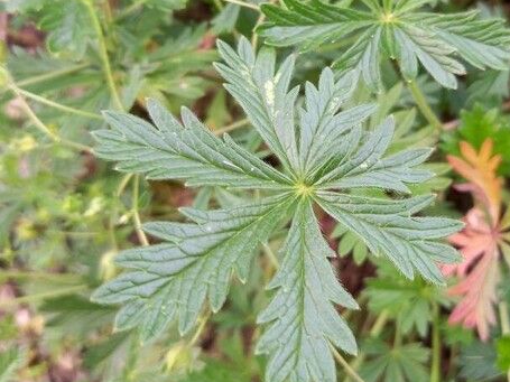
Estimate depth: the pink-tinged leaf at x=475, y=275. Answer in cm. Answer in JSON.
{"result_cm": 28.9}
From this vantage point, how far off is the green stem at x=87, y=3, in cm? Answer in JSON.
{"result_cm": 29.1}
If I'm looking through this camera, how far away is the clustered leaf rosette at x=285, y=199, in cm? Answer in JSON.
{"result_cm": 25.4}
